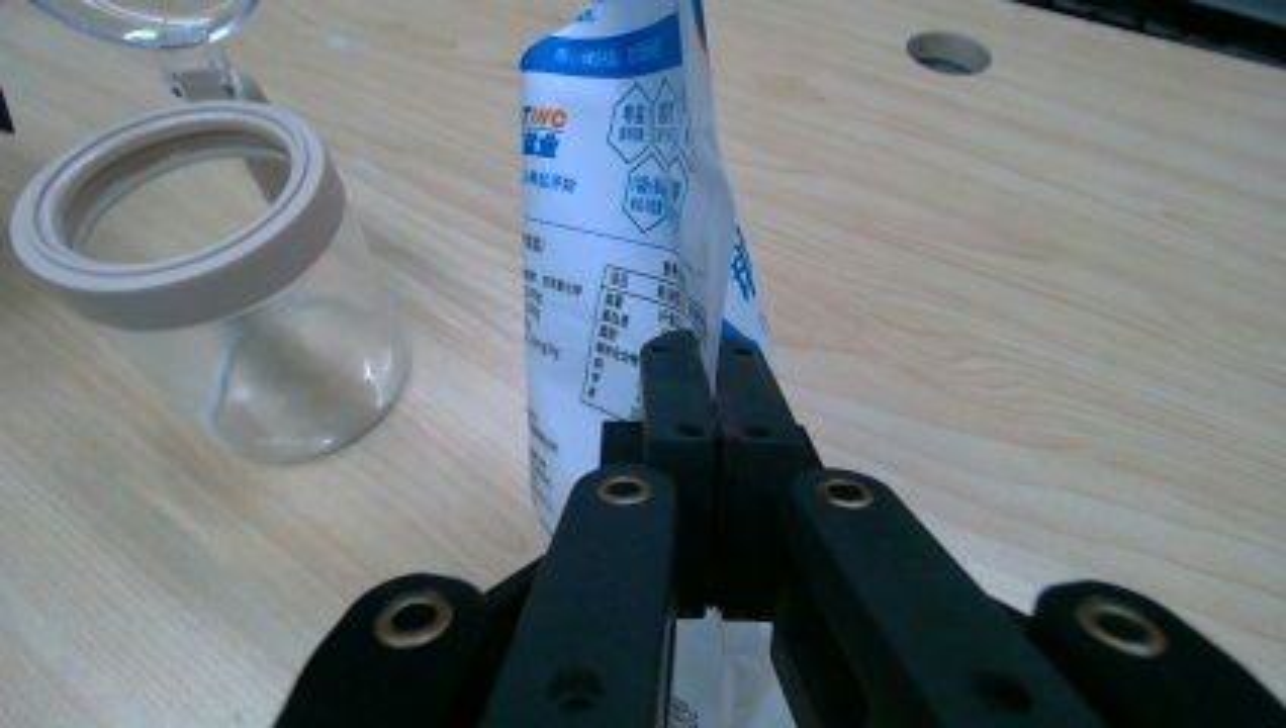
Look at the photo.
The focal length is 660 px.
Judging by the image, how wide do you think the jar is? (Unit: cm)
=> 7.8
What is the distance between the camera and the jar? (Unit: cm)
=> 16.2
